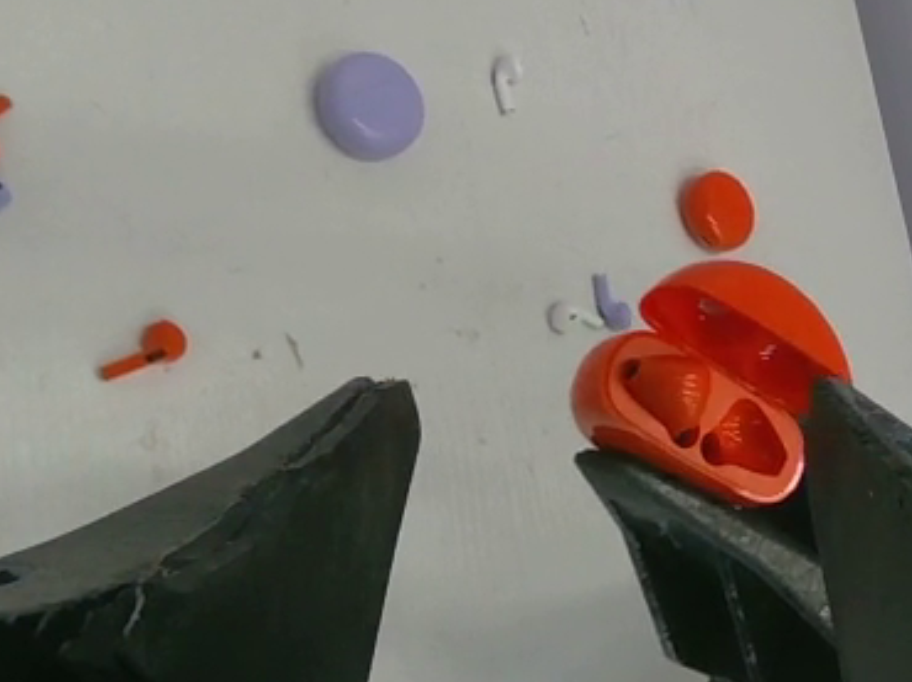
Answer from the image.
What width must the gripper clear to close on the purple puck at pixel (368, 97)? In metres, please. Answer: approximately 0.049 meters
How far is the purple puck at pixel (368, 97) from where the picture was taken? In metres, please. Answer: approximately 0.436 meters
